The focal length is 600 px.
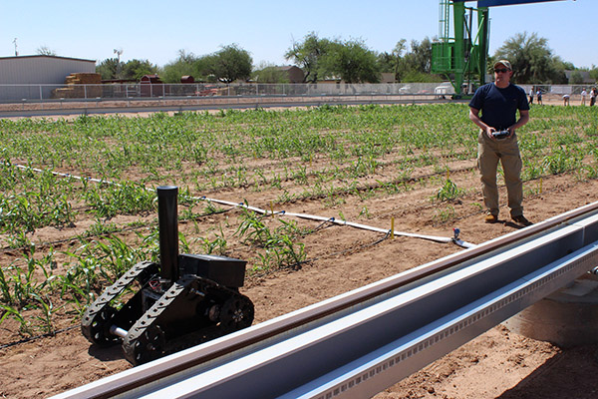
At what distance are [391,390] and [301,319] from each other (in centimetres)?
187

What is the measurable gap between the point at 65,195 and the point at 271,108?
33259 mm

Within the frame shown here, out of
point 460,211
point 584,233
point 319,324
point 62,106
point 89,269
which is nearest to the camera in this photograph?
point 319,324

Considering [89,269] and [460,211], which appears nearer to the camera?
[89,269]

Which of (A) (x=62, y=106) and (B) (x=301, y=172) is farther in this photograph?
(A) (x=62, y=106)

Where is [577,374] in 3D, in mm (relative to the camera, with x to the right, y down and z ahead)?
(1992, 1251, 4262)

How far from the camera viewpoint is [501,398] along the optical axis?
3893 mm

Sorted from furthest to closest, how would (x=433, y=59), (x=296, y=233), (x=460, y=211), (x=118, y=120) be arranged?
(x=433, y=59) → (x=118, y=120) → (x=460, y=211) → (x=296, y=233)

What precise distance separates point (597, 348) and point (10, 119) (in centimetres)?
2726

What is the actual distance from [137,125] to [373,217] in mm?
15060

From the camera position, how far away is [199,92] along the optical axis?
1724 inches

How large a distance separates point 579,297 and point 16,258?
5.37m

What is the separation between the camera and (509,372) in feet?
13.9

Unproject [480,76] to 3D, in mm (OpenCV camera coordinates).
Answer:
(14335, -9700, 46969)

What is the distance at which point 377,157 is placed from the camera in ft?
45.5

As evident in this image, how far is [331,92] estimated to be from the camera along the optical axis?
54.2 meters

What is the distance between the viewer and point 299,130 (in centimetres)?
1947

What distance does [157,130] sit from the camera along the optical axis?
18.9m

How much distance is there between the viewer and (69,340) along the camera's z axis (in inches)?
169

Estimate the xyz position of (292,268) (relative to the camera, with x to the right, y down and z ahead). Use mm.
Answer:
(-63, 677, 5828)

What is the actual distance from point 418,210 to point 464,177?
135 inches

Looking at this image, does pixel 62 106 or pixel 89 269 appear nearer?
pixel 89 269

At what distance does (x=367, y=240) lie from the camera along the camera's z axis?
675cm
